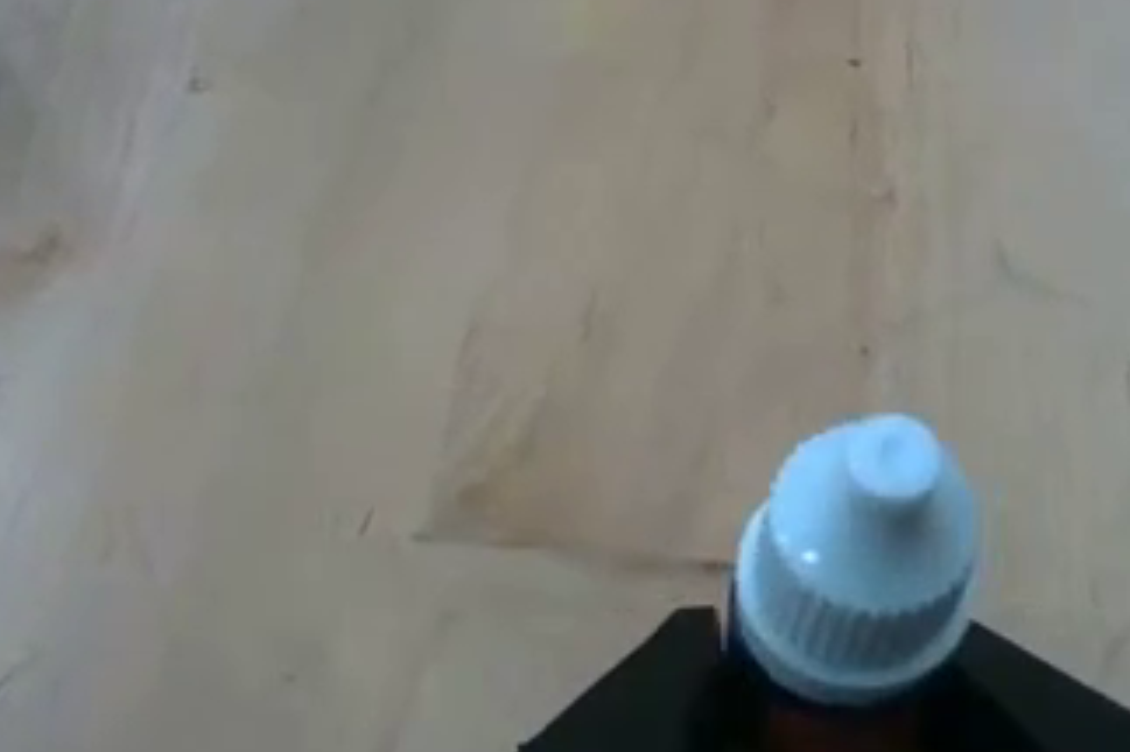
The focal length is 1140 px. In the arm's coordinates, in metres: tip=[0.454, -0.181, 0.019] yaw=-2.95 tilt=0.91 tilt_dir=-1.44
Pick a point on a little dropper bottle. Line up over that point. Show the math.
Little dropper bottle: pixel (855, 568)
Spot straight below the gripper: (828, 662)
Error right in the image ~ -0.003 m
Error up in the image ~ -0.006 m (measured parallel to the ground, though from here the point appears above the landing spot)
Image right, in the arm's axes = (cos(yaw), sin(yaw)) = (cos(-2.95), sin(-2.95)) = (-0.982, -0.190)
Image up, in the arm's axes = (-sin(yaw), cos(yaw)) = (0.190, -0.982)
Move = error right * image right + error up * image up = -0.003 * (-0.982, -0.190) + (-0.006) * (0.190, -0.982) = (0.002, 0.006) m
Goal = tip + move = (0.454, -0.181) + (0.002, 0.006) = (0.456, -0.175) m
Distance to move = sqrt(0.002**2 + 0.006**2) = 0.006 m
Lined up before the move (within 0.02 m)? 0.006 < 0.02, so yes
